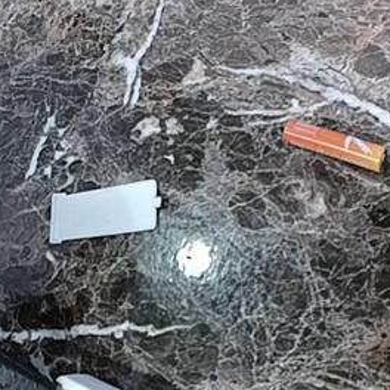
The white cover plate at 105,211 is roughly 25 millimetres across.
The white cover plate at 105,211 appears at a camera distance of 245 millimetres.
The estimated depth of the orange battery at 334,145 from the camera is 186 millimetres.
